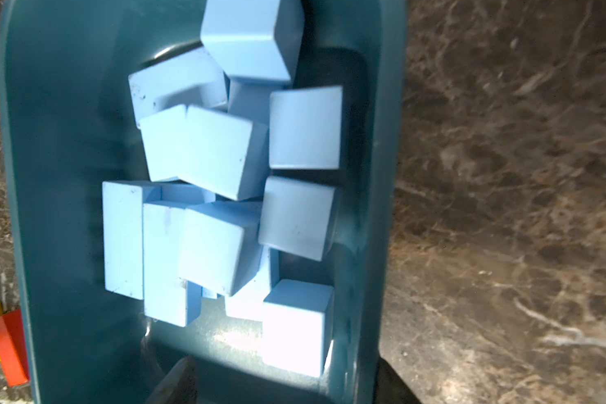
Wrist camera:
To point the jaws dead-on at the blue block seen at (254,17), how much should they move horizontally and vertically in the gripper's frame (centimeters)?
left: 0.9 cm and up: 10.3 cm
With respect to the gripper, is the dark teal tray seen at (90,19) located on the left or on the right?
left
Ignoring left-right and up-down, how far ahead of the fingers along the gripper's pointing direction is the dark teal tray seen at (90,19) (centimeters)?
9.5 cm
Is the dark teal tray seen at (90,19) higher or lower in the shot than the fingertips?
higher
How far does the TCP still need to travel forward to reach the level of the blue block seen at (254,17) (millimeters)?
59 mm
